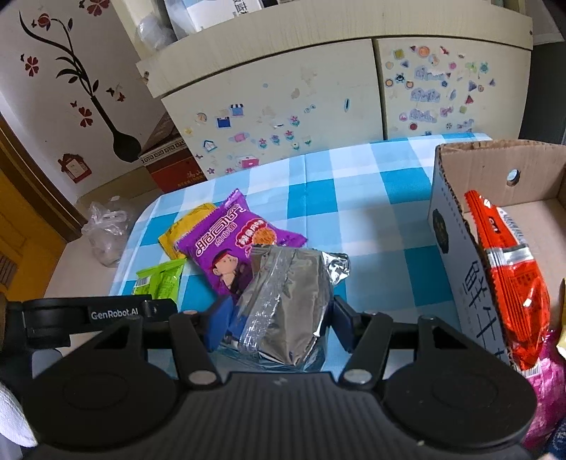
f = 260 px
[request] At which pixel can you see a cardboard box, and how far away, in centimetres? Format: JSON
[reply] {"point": [446, 226], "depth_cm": 17}
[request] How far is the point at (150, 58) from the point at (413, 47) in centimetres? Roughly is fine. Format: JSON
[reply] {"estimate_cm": 30}
